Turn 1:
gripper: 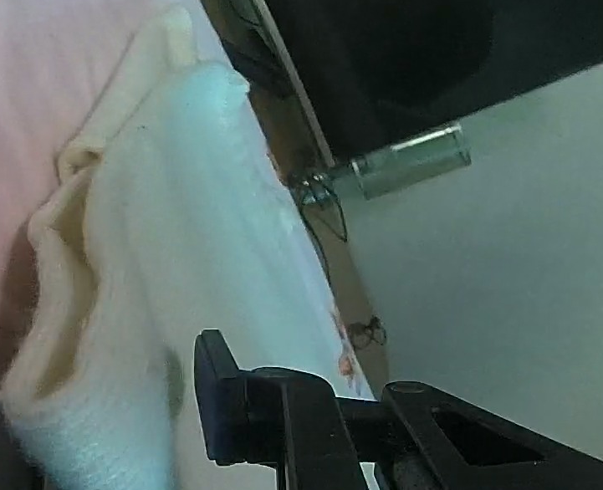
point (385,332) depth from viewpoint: 51 in.
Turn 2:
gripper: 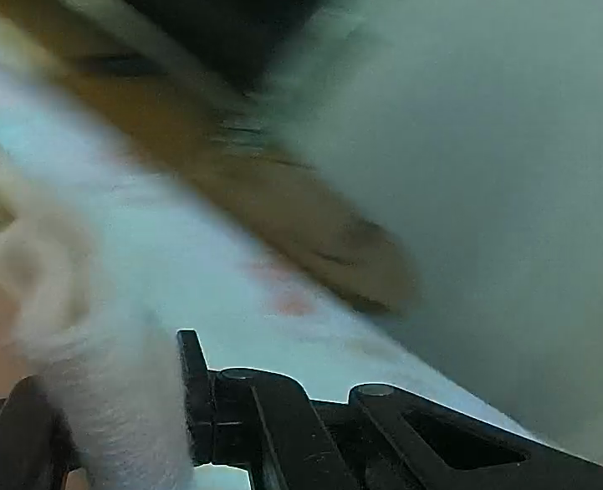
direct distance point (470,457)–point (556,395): 66 in.
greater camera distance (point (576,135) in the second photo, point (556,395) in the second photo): Point (556,395) in the second photo.
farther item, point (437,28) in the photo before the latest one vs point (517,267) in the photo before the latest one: Point (517,267) in the photo before the latest one.
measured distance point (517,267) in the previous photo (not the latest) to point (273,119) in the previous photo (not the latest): 25 in.
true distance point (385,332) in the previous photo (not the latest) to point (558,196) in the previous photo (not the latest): 18 in.
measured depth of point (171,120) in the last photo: 30 in.
